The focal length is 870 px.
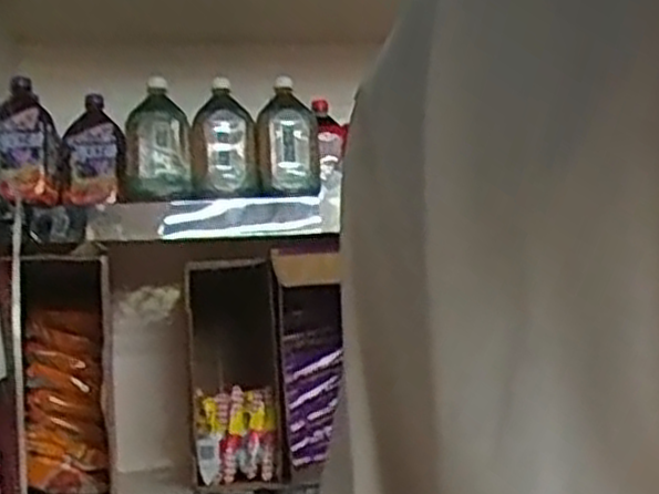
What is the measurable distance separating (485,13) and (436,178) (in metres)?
0.050

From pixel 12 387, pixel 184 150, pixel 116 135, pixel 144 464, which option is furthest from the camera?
pixel 144 464

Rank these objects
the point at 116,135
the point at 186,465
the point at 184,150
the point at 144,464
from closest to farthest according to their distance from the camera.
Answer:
1. the point at 184,150
2. the point at 116,135
3. the point at 144,464
4. the point at 186,465

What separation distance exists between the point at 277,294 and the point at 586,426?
3.582 feet

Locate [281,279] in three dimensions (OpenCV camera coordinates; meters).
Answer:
(-0.067, 0.046, 1.240)

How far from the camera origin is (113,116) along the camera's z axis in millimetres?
1475

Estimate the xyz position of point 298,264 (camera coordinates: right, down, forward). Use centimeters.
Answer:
(-4.4, 2.5, 125.2)

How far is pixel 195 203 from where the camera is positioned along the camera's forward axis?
4.368ft

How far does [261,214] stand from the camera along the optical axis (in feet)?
4.498

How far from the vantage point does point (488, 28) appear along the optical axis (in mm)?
252

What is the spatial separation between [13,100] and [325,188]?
51.0 centimetres

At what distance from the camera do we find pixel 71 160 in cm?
141.8

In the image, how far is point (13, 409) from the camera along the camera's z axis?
1.213 m

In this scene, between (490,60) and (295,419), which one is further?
(295,419)

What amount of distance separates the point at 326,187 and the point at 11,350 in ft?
1.733

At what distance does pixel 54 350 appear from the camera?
1432 mm

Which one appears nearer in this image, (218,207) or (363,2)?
(218,207)

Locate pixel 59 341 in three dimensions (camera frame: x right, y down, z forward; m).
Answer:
(-0.434, 0.152, 1.419)

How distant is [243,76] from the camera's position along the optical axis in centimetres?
147.0

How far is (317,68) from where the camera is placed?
156.9cm

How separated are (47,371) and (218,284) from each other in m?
0.326

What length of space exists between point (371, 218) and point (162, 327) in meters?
1.527
